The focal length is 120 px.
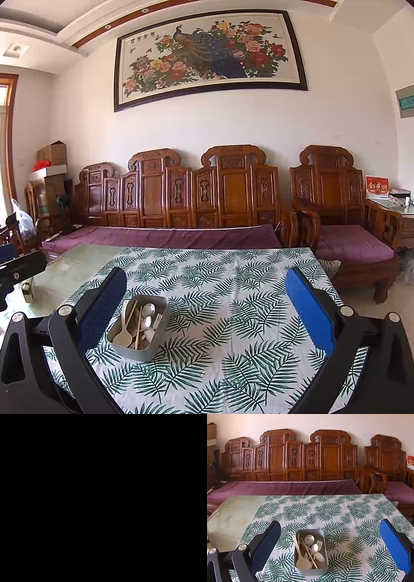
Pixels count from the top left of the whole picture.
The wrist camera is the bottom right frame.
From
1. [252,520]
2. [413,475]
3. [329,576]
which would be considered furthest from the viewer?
[413,475]

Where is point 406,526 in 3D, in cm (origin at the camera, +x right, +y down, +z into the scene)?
(54.8, 18.9, 54.1)

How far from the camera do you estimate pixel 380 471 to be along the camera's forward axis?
4.744 feet

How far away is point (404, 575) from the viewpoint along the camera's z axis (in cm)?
30.4

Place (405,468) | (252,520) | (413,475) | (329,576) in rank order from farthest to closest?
1. (405,468)
2. (413,475)
3. (252,520)
4. (329,576)

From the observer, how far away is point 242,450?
59.79 inches

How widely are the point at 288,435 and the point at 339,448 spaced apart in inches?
26.90

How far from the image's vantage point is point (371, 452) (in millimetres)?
1403

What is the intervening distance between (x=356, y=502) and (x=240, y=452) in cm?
169.0

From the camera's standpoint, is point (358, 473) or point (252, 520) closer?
point (252, 520)

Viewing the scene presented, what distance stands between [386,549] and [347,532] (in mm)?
214

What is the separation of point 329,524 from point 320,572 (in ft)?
0.995

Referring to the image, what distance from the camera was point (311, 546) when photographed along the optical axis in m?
0.521

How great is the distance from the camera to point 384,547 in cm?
45.8

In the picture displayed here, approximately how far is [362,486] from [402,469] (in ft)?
2.779

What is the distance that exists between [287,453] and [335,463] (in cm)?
62.9

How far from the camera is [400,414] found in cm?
111.9

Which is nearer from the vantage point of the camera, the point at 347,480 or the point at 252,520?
the point at 252,520

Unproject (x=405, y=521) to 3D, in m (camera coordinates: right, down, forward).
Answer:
(0.570, 0.165, 0.580)

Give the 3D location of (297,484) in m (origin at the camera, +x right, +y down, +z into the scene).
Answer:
(-0.153, -0.160, 1.451)

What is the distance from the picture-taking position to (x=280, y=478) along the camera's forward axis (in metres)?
1.579

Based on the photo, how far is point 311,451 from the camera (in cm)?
146.8

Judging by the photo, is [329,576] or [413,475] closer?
[329,576]
